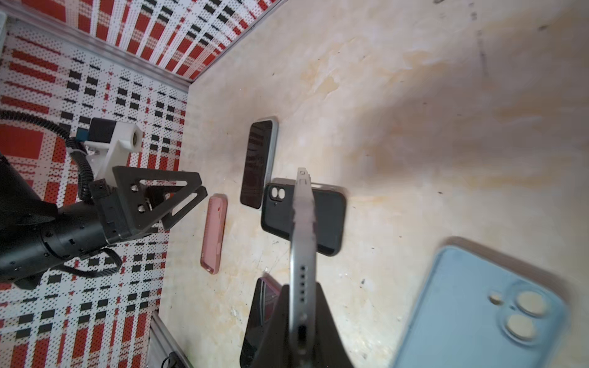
As the crow flies, the surface at [357, 107] to the surface at [350, 263] is 175 mm.
The difference in camera distance, the surface at [54, 331] minus the surface at [373, 327], is 335 mm.
Between the surface at [536, 251] and the surface at [350, 263], the one lying at greater depth is the surface at [350, 263].
The real-world distance between the surface at [536, 251] and the surface at [301, 262] is approximately 187 mm.
The surface at [301, 262] and the surface at [182, 27] differ in depth, and the closer of them is the surface at [301, 262].
